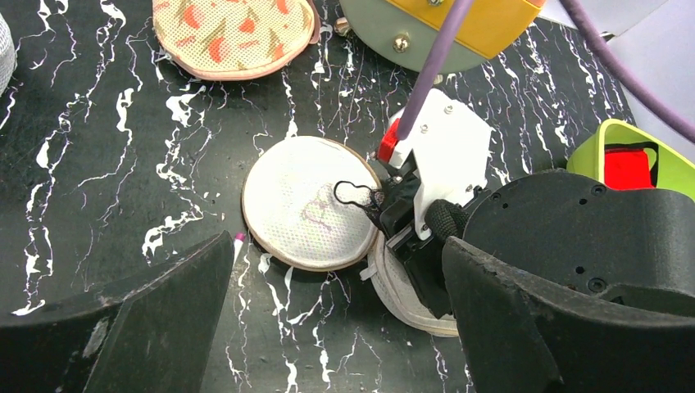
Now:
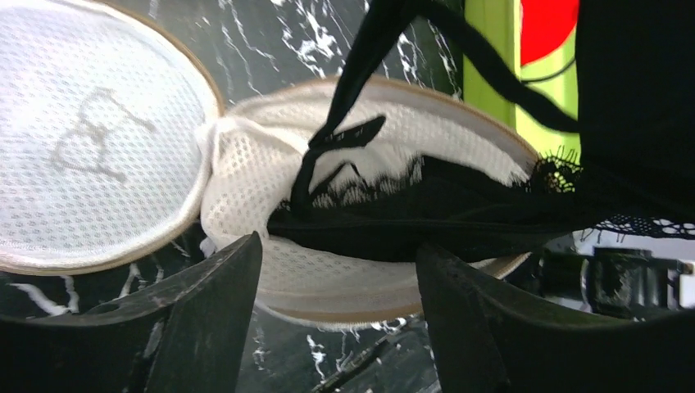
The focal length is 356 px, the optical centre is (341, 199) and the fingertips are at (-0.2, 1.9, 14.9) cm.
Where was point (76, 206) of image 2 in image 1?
[308, 238]
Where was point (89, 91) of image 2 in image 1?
[323, 183]
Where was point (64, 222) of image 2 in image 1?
[298, 244]
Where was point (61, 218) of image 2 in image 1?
[298, 242]
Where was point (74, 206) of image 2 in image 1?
[307, 238]
